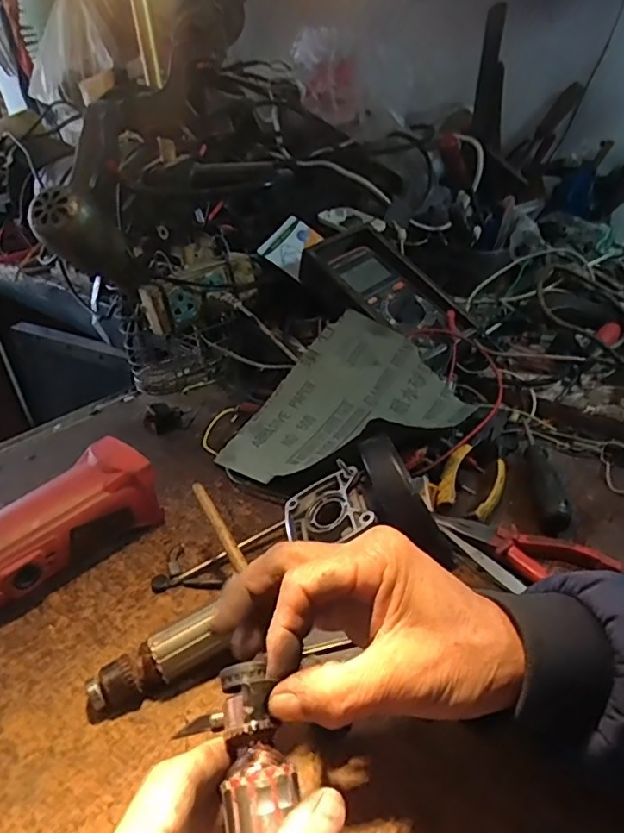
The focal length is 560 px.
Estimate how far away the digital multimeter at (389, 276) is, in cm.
66.3
